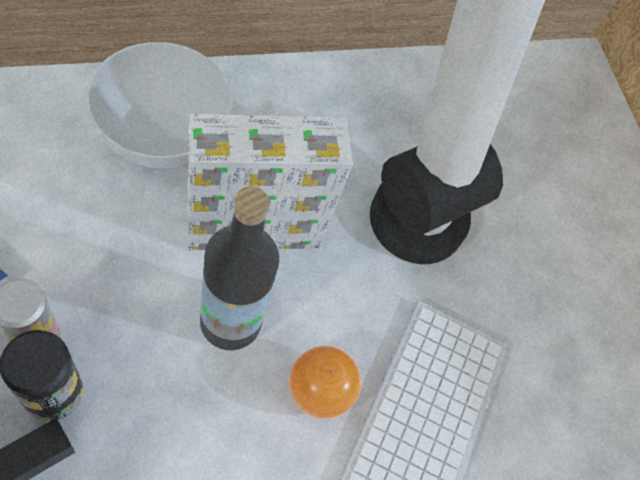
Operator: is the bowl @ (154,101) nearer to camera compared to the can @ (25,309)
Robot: No
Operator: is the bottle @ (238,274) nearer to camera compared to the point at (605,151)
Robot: Yes
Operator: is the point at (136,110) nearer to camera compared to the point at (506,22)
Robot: No
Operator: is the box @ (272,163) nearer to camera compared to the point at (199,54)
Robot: Yes
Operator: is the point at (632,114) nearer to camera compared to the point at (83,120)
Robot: No
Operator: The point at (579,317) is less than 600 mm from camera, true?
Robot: No
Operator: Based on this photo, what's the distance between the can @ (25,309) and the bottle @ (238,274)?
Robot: ~219 mm
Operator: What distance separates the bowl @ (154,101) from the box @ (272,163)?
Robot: ~329 mm
